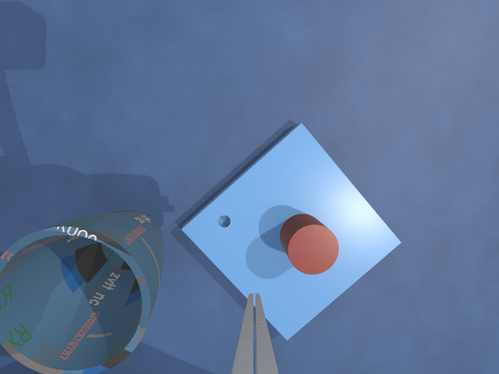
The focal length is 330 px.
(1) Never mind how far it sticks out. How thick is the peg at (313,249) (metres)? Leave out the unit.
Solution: 0.040
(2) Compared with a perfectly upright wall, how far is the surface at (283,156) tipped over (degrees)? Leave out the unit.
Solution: 90
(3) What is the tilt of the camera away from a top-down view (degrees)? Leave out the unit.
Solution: 8
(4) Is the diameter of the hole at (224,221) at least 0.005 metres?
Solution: yes
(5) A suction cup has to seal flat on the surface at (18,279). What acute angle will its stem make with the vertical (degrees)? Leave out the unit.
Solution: 87
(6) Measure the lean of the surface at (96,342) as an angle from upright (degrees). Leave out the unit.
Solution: 4
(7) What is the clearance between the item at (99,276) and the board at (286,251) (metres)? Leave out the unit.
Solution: 0.017
